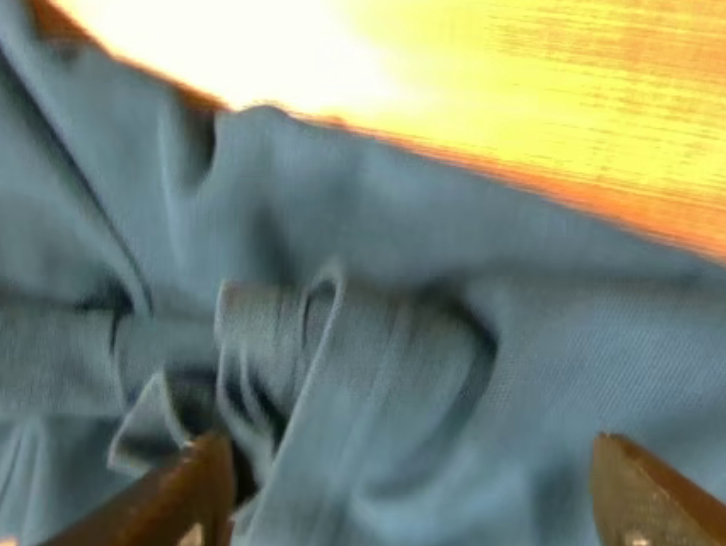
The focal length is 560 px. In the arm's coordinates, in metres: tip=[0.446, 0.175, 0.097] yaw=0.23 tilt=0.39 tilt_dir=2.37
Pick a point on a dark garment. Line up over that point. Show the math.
Dark garment: pixel (413, 377)
Where the gripper would land: (484, 332)
Error right in the picture ≈ -0.019 m
Error up in the picture ≈ -0.010 m
Picture right, in the arm's axes = (cos(yaw), sin(yaw)) = (cos(0.23), sin(0.23)) = (0.974, 0.228)
Picture up, in the arm's axes = (-sin(yaw), cos(yaw)) = (-0.228, 0.974)
Move = error right · picture right + error up · picture up = -0.019 · (0.974, 0.228) + (-0.010) · (-0.228, 0.974) = (-0.016, -0.014) m
Target = tip + move = (0.446, 0.175) + (-0.016, -0.014) = (0.430, 0.161) m
Distance to move = √((-0.016)² + (-0.014)²) = 0.021 m
Already lined up (within 0.02 m)? 0.021 ≥ 0.02, so no
